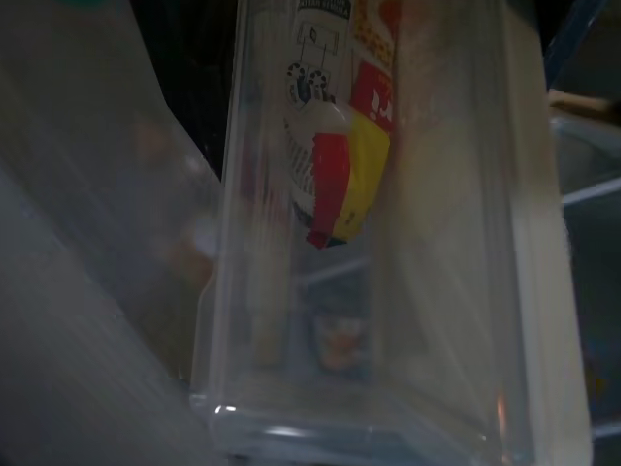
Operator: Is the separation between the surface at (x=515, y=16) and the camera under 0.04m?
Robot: no
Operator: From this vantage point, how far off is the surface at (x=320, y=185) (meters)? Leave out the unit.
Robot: 0.064
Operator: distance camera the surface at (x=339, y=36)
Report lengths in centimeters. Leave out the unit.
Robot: 6.7
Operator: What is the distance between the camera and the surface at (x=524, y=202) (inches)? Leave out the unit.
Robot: 2.2
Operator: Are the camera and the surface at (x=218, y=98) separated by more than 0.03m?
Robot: yes
